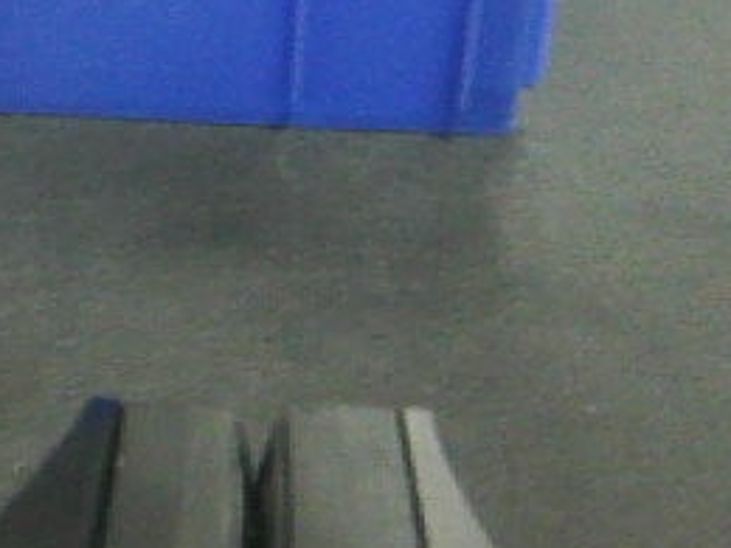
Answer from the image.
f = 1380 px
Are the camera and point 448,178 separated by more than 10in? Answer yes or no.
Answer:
yes
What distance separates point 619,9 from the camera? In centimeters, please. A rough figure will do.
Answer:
75cm
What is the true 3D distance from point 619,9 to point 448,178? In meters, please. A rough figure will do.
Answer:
0.27m
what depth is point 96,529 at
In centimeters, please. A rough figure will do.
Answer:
10cm
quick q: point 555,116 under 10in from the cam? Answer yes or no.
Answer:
no
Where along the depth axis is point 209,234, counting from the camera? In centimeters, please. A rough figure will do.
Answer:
47cm
